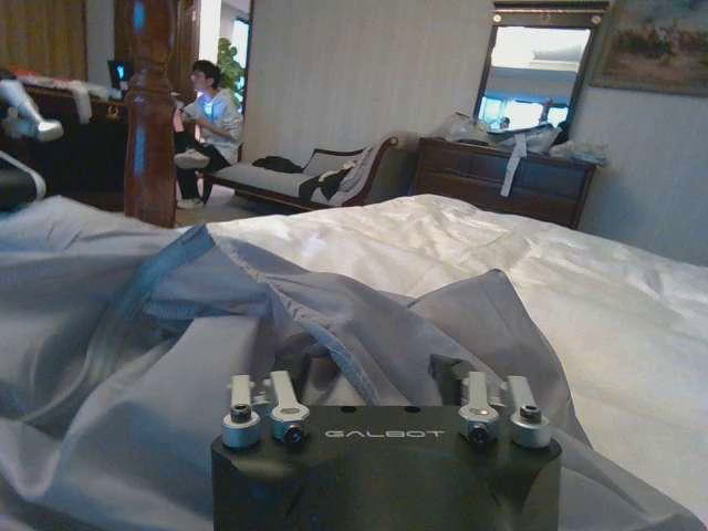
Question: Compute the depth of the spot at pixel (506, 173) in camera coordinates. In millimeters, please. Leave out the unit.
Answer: 2905

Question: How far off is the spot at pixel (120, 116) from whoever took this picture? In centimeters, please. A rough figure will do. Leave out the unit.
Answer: 305

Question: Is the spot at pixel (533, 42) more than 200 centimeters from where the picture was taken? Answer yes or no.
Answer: Yes.

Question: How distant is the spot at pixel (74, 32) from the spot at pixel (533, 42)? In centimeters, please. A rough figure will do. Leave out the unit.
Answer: 458

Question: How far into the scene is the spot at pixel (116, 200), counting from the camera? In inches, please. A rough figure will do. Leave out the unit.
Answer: 127

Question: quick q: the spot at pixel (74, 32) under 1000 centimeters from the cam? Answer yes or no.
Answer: Yes.

